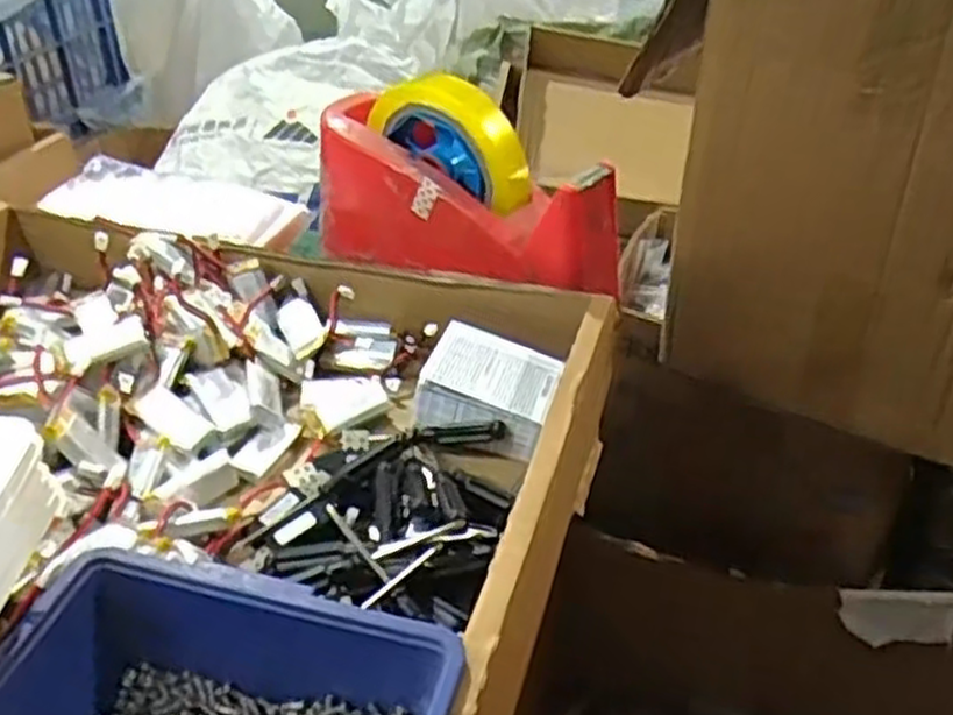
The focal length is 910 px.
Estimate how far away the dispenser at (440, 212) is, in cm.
52.3
